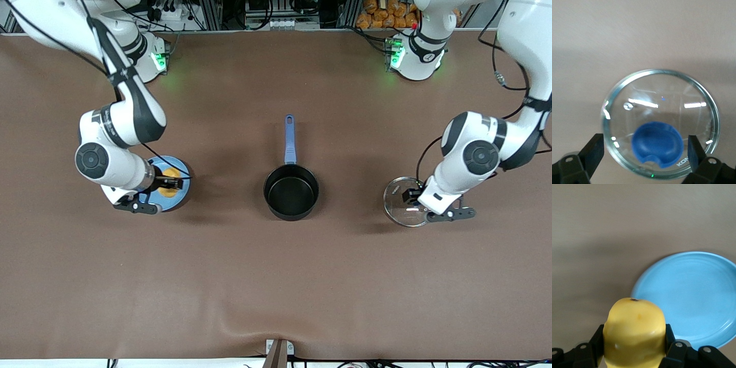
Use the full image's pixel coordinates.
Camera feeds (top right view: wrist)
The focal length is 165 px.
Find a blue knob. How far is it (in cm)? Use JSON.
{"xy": [658, 143], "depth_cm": 19.0}
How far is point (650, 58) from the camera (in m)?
0.229
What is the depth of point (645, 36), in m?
0.224
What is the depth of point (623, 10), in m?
0.220
